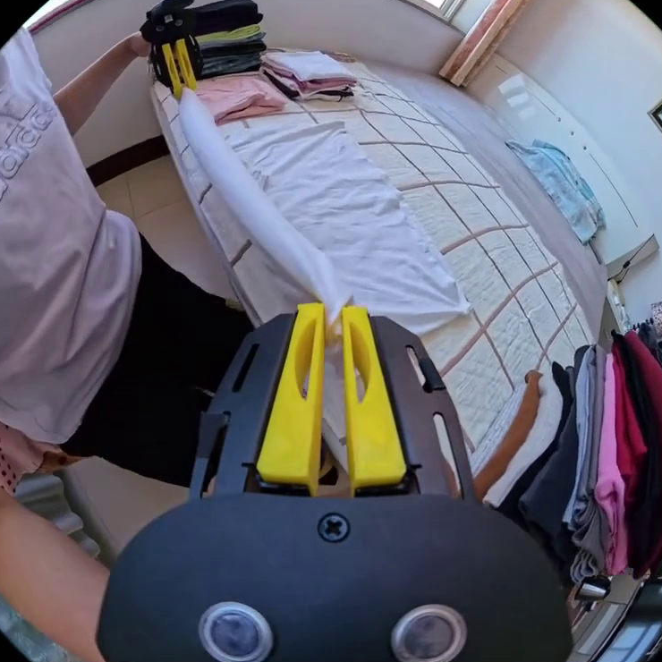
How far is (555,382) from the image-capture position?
0.35 metres

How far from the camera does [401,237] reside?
0.46 m

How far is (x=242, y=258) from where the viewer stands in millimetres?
421

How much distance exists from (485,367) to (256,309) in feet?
1.46

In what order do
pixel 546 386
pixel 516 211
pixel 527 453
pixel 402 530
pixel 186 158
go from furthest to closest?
pixel 516 211
pixel 186 158
pixel 546 386
pixel 527 453
pixel 402 530

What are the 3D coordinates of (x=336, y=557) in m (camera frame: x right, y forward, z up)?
(0.001, 0.038, -0.046)

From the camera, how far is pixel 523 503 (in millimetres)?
202

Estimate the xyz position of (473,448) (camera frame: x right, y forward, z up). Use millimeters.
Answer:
(249, 365, -204)

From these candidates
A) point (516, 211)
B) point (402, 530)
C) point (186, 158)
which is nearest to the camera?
point (402, 530)

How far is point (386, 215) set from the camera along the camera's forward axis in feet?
1.53

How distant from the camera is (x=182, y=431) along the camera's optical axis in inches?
13.10

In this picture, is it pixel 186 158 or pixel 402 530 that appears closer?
pixel 402 530

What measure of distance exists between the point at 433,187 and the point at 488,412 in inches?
22.39

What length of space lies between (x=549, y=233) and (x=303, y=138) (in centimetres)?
105.0

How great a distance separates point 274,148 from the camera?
0.46 m

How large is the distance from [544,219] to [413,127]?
2.365 ft

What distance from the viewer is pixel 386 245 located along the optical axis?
1.444 feet

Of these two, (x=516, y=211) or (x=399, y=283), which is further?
(x=516, y=211)

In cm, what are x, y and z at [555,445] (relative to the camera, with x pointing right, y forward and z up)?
(30.6, 23.4, -15.4)

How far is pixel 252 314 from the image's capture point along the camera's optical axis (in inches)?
17.85

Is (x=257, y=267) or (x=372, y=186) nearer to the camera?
(x=257, y=267)

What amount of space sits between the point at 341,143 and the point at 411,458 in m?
0.68

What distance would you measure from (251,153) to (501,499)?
0.75 meters
